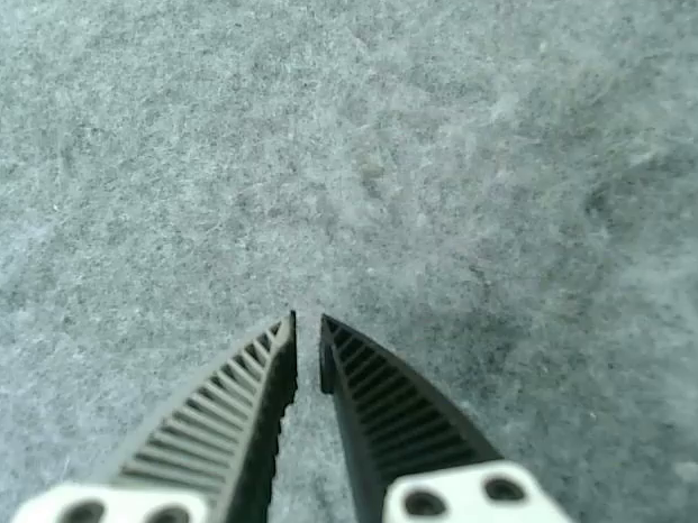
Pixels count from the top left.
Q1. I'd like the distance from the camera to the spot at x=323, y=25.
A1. It's about 7.1 in away.

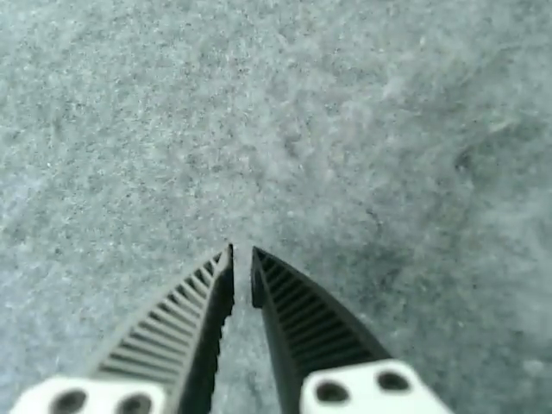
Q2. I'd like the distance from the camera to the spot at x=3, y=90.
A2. It's about 7.6 in away.

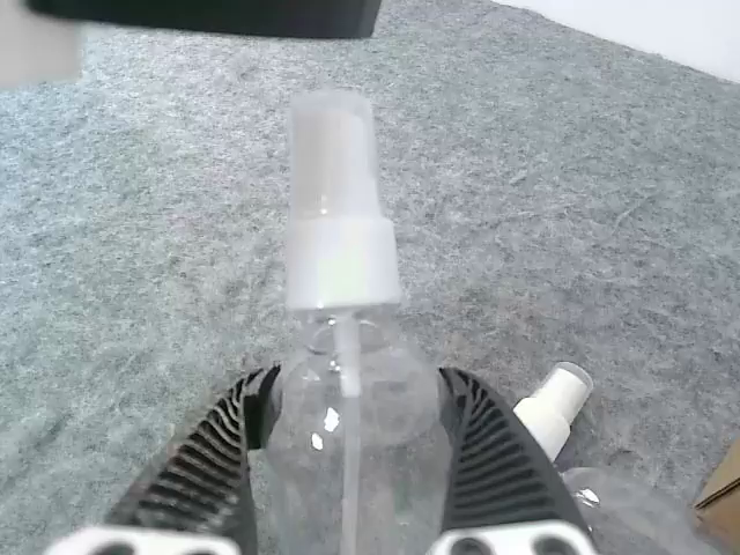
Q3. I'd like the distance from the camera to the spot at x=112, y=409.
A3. It's about 8.4 in away.

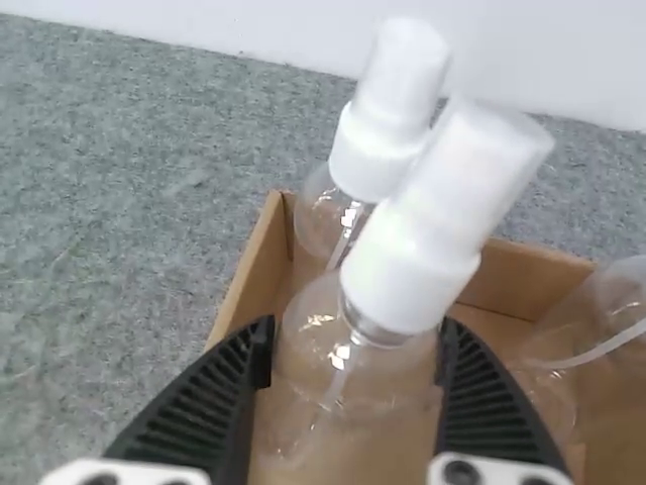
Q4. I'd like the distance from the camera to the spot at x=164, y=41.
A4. It's about 11.9 in away.

